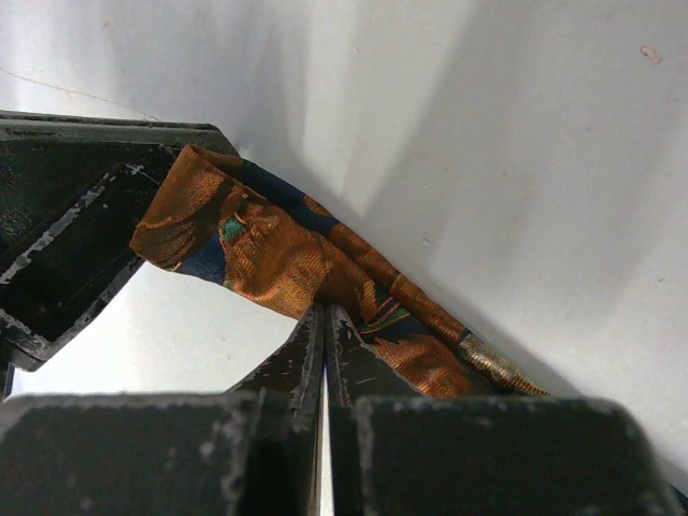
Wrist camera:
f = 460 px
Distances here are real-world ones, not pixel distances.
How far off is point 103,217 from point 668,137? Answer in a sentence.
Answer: Point 103,217 lies at a distance from point 668,137 of about 144 mm.
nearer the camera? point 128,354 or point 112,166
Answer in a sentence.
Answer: From the camera's viewpoint, the closer of point 128,354 and point 112,166 is point 112,166.
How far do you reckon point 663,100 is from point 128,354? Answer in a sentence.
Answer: The 3D distance between point 663,100 and point 128,354 comes to 237 mm.
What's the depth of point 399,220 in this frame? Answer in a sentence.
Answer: Point 399,220 has a depth from the camera of 136 mm.
